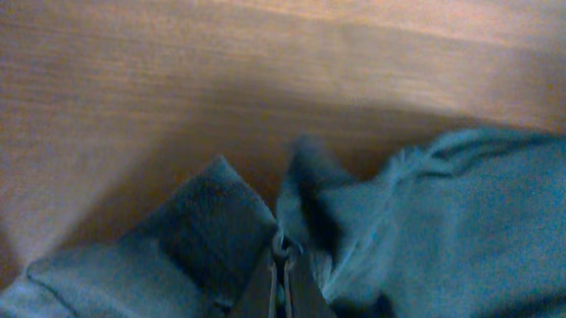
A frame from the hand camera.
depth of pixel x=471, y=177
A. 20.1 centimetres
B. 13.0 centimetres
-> A.
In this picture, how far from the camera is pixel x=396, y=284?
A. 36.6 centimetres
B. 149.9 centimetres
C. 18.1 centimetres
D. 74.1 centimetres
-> C.
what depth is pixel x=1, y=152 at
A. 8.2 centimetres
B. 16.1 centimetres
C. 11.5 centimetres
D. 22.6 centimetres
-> B.
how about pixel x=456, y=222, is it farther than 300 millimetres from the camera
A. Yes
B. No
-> B.
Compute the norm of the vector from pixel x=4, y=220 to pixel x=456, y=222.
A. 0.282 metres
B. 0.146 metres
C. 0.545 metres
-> A.
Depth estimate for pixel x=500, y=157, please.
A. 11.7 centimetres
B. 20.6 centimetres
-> B.
